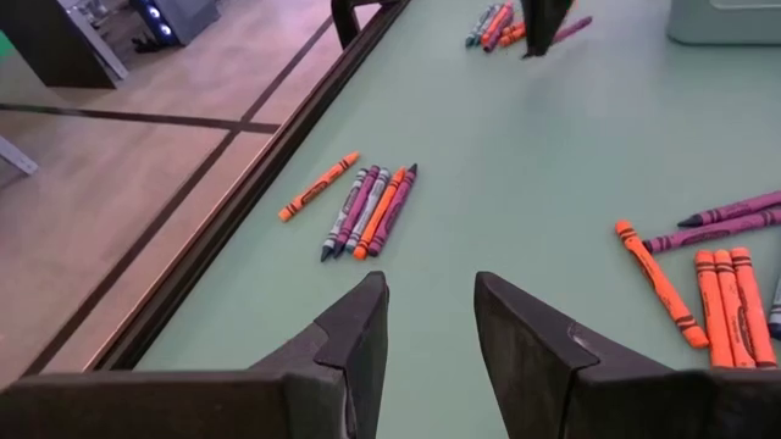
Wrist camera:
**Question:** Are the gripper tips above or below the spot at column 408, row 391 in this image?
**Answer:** Above.

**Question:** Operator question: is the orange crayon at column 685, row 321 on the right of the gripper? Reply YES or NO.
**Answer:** YES.

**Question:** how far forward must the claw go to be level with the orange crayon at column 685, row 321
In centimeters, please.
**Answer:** 8.6 centimeters.

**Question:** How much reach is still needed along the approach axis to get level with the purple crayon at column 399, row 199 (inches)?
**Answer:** 8.3 inches.

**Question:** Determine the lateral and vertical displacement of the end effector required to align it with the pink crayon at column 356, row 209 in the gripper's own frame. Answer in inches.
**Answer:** Left: 1.6 inches; down: 1.7 inches.

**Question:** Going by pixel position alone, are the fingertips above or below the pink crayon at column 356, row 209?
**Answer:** Below.

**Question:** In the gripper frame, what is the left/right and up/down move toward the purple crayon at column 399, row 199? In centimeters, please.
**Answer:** Left: 0.7 centimeters; down: 3.6 centimeters.

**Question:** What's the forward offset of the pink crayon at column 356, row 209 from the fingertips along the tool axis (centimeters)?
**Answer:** 21.3 centimeters.

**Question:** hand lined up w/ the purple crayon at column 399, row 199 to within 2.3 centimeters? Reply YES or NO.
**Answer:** NO.

